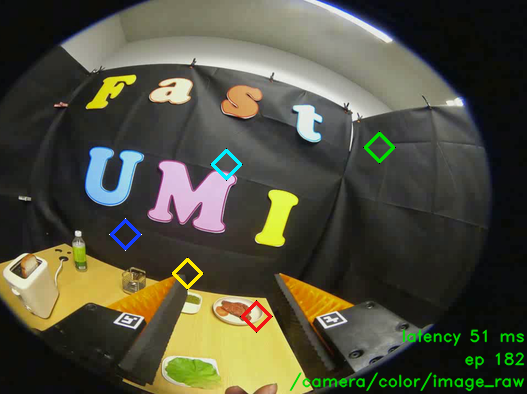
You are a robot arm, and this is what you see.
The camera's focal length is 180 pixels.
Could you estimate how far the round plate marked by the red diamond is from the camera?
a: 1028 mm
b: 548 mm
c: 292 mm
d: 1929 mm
b
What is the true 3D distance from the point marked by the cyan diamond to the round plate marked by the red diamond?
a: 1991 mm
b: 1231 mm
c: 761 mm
c
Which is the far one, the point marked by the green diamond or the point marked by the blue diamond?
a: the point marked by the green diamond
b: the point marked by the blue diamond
a
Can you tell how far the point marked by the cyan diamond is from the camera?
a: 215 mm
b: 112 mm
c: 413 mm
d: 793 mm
d
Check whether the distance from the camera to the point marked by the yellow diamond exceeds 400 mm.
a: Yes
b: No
a
